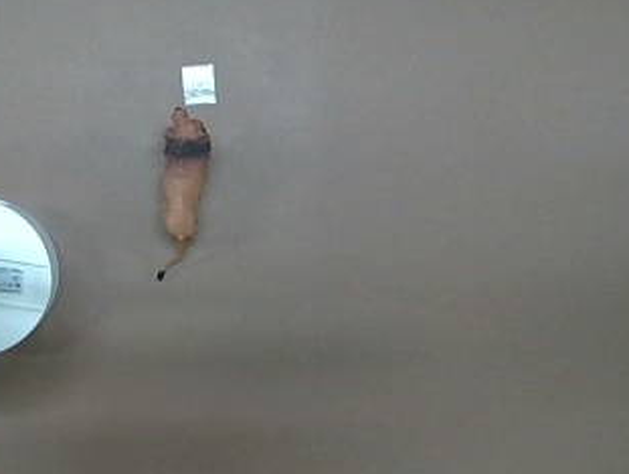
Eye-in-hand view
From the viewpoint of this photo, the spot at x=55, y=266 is 575 mm away.
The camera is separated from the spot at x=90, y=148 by 589 mm.
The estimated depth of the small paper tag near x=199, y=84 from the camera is 601 mm.
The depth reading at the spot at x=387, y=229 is 637 mm.
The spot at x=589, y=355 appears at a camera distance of 676 mm.
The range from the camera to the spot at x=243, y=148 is 611 mm.
